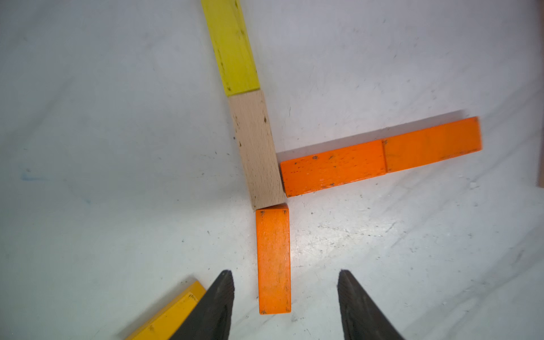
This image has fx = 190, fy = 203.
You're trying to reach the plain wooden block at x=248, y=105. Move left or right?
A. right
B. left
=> B
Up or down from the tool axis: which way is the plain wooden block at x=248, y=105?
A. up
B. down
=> A
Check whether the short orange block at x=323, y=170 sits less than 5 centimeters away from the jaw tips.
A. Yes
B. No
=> B
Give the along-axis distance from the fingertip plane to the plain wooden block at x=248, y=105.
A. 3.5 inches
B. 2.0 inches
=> A
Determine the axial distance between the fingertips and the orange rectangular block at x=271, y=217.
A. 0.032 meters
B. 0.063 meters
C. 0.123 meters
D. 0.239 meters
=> B
